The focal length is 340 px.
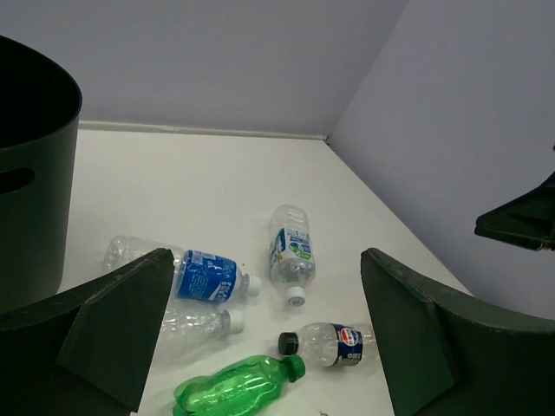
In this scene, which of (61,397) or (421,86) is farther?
(421,86)

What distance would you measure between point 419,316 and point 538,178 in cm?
80.2

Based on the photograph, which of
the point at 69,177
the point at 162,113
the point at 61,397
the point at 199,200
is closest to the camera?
the point at 61,397

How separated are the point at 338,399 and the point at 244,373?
6.25 inches

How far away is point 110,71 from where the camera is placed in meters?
0.629

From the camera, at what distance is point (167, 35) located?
0.637 meters

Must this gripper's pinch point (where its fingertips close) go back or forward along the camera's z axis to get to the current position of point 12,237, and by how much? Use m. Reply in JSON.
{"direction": "forward", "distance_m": 0.121}

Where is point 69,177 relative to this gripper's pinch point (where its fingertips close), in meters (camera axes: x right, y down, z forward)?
(-0.190, -0.049, 0.163)

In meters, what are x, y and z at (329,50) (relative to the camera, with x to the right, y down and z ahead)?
(0.128, -0.416, 0.865)

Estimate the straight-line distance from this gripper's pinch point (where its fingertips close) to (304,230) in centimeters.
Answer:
44.8

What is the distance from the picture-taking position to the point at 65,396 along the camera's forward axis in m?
0.074

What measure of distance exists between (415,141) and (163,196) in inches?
26.18

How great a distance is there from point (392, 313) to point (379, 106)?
0.968m

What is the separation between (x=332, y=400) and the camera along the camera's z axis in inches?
17.79

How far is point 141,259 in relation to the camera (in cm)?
12.2

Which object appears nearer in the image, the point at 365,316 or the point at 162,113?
the point at 365,316

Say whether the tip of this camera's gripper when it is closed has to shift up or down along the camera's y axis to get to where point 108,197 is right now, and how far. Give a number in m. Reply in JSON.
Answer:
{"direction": "up", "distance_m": 0.042}

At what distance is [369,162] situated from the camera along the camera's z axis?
1.022m

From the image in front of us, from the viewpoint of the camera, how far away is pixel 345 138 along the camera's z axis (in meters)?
1.089

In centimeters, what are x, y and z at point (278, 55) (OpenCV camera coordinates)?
(-0.3, -37.2, 79.5)

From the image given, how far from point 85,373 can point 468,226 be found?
0.898 meters

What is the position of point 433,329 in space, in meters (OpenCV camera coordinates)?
(0.036, 0.028, 0.080)

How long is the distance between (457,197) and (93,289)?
2.932ft

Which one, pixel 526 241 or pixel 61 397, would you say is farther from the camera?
pixel 526 241

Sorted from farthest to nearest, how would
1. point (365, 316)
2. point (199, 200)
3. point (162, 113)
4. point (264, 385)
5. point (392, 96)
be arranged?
point (392, 96) > point (162, 113) > point (199, 200) > point (365, 316) > point (264, 385)

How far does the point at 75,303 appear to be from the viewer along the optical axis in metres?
0.082

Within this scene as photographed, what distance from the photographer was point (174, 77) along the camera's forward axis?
705mm
